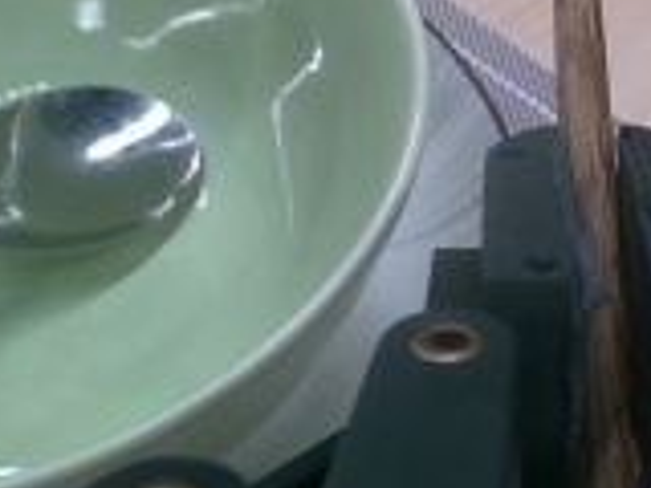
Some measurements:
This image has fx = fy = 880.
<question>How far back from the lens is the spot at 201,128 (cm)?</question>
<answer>approximately 18.7 cm</answer>
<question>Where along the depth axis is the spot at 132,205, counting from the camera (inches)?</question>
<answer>approximately 7.2 in</answer>
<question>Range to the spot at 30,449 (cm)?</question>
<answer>approximately 17.1 cm</answer>
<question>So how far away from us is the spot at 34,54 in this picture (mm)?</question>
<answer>approximately 186 mm</answer>
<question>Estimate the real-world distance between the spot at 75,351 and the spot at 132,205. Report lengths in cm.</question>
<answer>approximately 2.9 cm</answer>
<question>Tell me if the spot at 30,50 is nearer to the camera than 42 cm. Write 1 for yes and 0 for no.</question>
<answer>1</answer>
